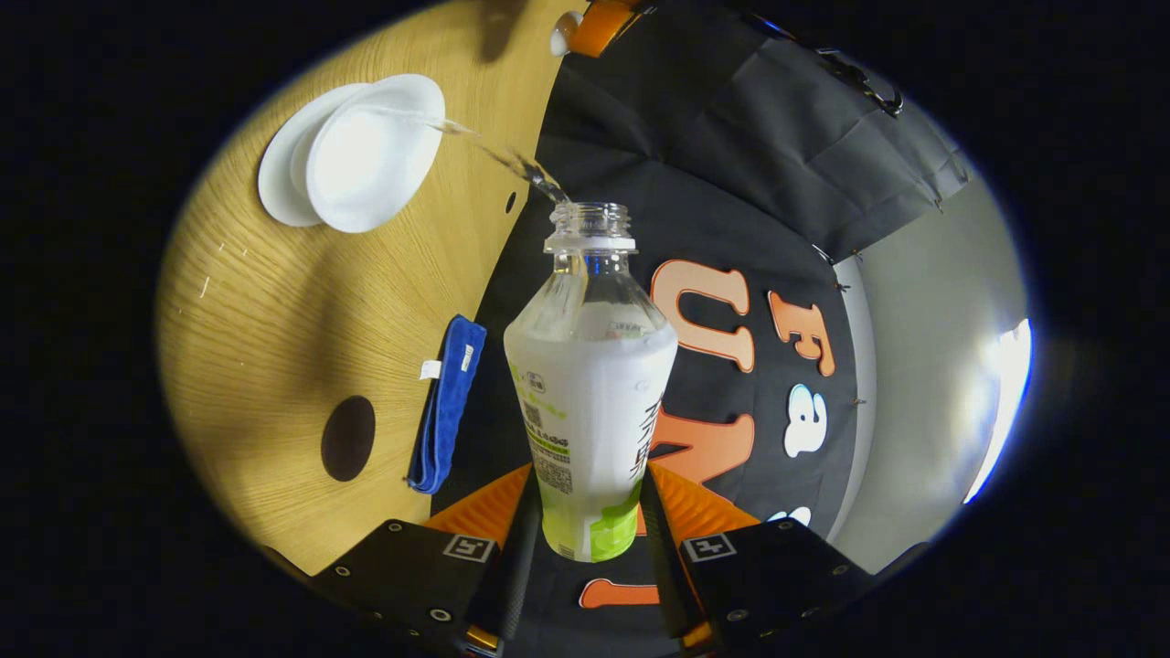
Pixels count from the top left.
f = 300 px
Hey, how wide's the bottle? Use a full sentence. Edge to edge, the bottle spans 49 millimeters.
